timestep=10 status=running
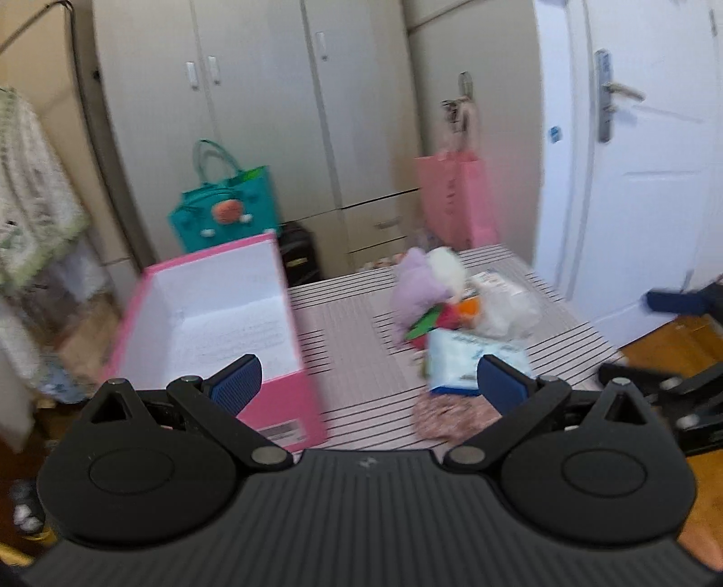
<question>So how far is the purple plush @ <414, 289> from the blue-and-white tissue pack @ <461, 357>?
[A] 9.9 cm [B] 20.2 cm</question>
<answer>A</answer>
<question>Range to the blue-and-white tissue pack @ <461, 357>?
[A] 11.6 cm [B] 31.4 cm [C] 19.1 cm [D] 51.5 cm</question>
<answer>B</answer>
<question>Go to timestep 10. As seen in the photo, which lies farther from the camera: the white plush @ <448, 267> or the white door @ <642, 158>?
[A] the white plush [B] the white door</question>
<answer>B</answer>
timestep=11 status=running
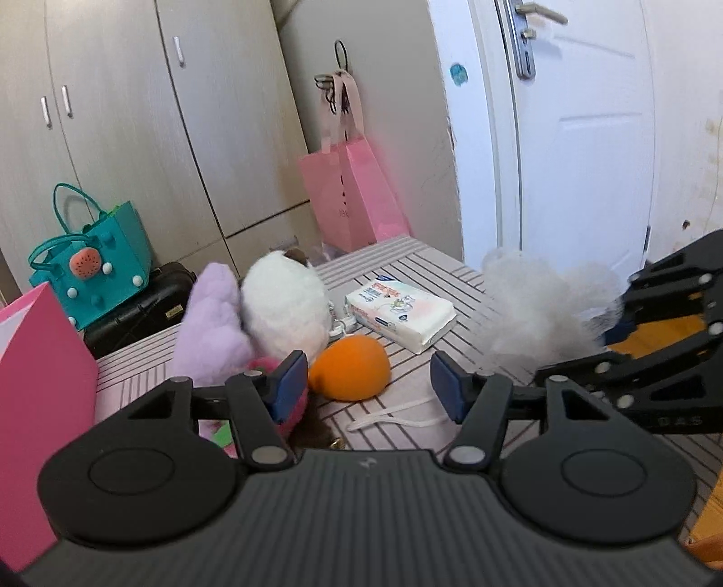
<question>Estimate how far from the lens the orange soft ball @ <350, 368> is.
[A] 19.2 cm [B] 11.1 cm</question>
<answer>A</answer>
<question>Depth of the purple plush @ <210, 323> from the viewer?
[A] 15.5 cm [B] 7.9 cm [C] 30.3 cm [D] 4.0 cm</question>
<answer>A</answer>
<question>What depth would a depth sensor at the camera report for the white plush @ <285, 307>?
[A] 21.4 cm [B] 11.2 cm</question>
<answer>A</answer>
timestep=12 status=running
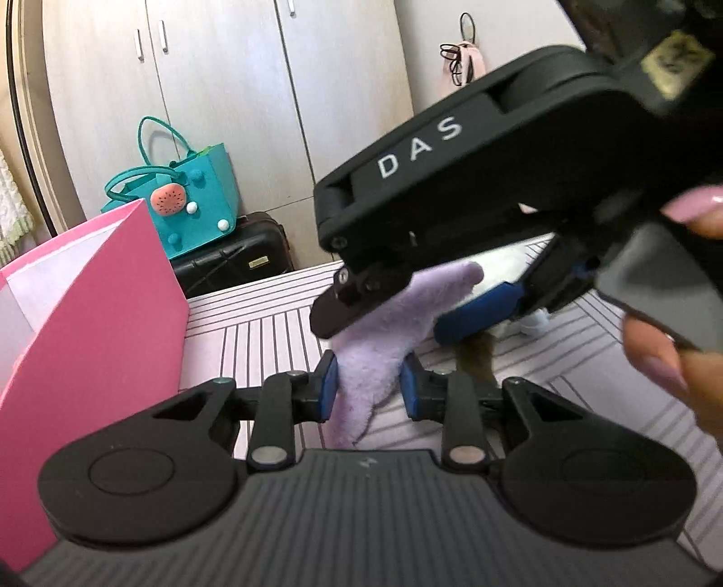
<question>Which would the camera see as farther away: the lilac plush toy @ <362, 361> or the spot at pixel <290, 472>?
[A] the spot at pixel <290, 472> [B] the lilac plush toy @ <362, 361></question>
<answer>B</answer>
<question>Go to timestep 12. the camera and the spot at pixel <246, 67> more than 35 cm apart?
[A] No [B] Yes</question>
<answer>B</answer>
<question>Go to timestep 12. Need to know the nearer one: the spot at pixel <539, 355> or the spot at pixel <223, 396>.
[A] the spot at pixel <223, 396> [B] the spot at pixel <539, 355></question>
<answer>A</answer>
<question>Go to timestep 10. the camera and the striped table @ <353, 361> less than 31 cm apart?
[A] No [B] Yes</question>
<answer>A</answer>
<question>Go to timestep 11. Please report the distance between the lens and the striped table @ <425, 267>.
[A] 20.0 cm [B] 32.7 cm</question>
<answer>B</answer>
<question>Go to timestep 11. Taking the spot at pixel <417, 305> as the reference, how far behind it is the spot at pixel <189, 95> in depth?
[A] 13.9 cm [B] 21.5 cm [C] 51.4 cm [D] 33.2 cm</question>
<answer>C</answer>
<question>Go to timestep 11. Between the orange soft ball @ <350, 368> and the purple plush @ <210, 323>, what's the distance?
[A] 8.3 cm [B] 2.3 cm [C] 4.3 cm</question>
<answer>A</answer>
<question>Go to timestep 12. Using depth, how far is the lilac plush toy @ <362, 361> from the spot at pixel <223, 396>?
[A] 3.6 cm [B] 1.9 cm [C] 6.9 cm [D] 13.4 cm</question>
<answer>C</answer>
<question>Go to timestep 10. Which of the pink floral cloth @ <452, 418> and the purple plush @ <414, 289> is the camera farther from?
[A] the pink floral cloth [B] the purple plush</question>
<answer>B</answer>
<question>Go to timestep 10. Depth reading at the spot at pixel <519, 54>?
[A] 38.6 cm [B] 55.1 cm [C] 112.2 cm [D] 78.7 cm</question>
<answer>B</answer>
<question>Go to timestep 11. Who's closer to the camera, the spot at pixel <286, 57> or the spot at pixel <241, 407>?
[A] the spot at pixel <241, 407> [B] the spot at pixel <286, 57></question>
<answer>A</answer>
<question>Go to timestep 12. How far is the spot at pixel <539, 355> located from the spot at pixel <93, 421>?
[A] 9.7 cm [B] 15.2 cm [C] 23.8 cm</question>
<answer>C</answer>
